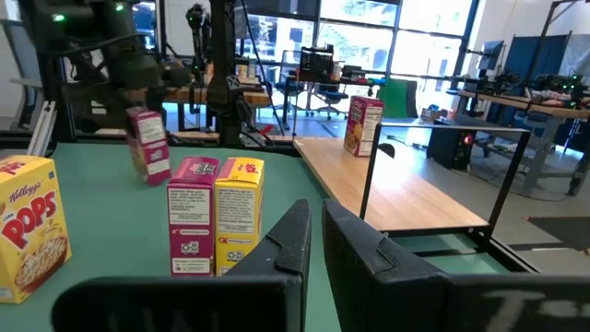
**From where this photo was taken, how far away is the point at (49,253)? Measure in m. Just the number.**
0.294

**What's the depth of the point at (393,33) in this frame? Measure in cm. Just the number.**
366.9

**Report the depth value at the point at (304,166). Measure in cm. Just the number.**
65.8

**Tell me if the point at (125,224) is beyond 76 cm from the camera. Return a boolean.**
False

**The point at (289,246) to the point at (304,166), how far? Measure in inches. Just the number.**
23.2

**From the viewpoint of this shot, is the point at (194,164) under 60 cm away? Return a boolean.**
True

